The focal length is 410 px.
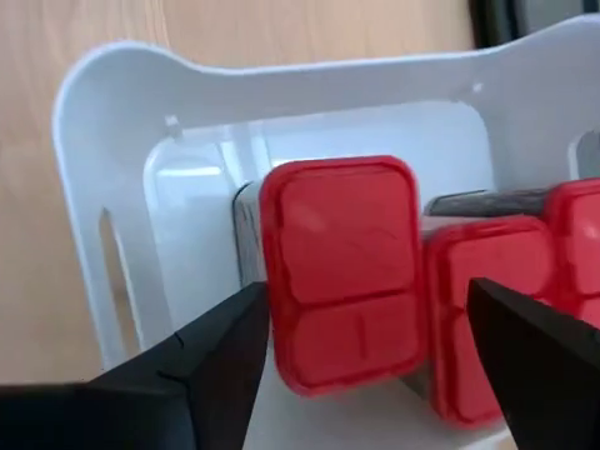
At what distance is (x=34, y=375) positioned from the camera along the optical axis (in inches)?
6.84

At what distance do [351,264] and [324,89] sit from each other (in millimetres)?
84

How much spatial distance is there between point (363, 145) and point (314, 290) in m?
0.112

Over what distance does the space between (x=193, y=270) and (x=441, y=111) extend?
0.471 ft

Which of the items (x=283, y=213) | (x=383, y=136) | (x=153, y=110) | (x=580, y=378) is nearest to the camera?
(x=580, y=378)

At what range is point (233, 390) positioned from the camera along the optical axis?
2.94 inches

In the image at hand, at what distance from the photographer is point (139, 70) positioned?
0.116 metres

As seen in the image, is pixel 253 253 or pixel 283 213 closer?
pixel 283 213

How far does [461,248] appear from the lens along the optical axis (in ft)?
0.389

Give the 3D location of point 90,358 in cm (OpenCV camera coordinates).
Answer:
(-8.9, 5.7, 17.9)

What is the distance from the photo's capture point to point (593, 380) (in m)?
0.057

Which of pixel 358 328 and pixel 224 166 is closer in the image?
pixel 358 328

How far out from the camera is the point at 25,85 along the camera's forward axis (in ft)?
0.562

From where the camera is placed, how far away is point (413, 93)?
18.7 cm

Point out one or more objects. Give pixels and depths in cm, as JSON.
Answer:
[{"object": "red-lidded tin", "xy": [343, 270], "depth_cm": 10.8}]

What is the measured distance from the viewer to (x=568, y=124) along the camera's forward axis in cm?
16.5

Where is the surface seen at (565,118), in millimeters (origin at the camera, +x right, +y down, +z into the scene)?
(113, -46, 165)

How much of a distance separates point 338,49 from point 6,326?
0.627 ft
